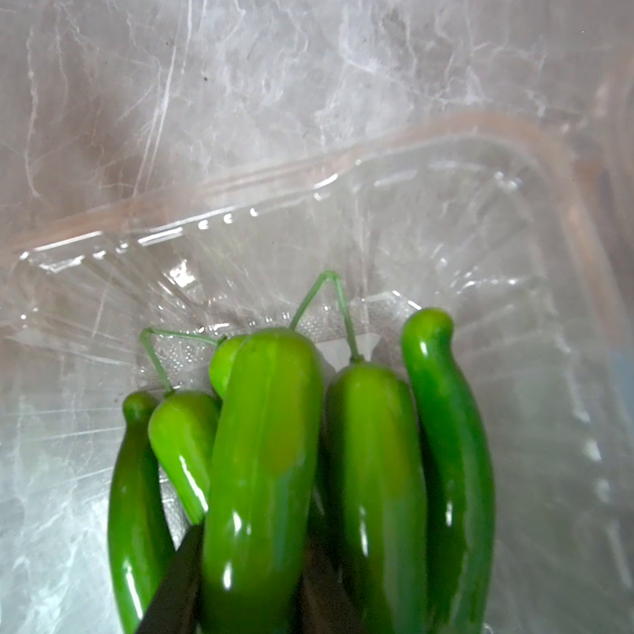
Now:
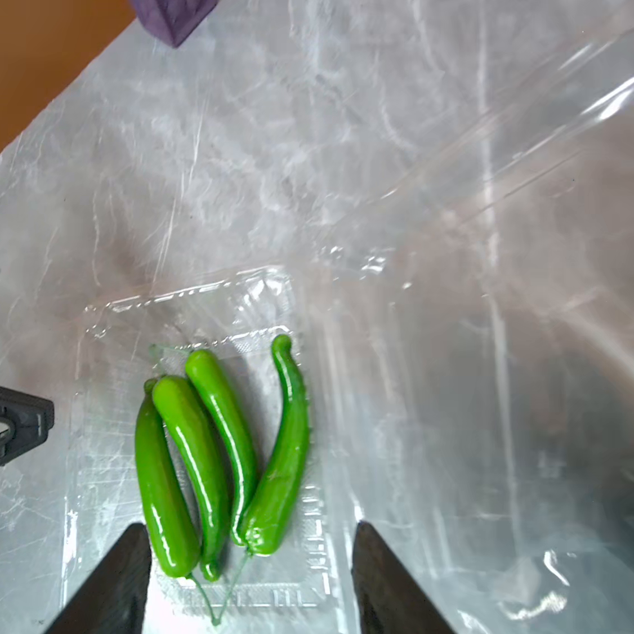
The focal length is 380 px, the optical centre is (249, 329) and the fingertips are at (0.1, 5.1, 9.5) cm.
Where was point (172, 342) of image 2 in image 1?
[169, 323]
